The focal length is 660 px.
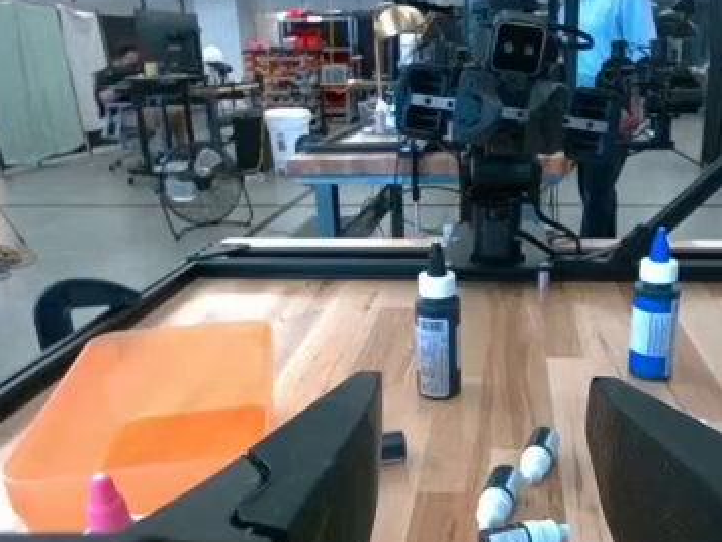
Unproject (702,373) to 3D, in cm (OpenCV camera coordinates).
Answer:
(28.4, 8.5, 51.2)

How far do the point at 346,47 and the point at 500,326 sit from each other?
14.635 feet

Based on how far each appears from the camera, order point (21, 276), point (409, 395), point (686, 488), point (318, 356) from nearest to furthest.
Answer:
point (686, 488) → point (409, 395) → point (318, 356) → point (21, 276)

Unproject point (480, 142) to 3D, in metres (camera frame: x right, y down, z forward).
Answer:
(0.104, -0.110, 0.561)

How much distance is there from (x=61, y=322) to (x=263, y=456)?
0.69 meters

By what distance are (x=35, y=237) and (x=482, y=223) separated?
12.282 feet

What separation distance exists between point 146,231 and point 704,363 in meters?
3.71

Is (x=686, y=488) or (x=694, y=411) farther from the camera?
(x=694, y=411)

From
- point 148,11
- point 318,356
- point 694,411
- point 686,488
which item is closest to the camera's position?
point 686,488

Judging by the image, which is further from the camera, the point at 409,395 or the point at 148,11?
the point at 148,11

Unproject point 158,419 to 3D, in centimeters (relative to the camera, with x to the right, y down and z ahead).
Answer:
(-14.8, 11.1, 50.2)

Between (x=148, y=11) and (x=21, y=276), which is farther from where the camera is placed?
(x=148, y=11)

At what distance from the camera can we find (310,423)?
83mm

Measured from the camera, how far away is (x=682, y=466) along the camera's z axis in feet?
0.23

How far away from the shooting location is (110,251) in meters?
3.58

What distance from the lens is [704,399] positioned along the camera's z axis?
0.47m

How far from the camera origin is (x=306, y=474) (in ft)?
0.23

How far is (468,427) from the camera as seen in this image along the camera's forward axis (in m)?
0.47

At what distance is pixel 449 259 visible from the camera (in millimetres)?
779

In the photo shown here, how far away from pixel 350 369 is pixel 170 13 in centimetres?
470.1

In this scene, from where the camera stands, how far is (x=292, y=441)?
0.08 m

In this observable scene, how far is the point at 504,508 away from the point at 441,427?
114mm

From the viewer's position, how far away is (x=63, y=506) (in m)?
0.33
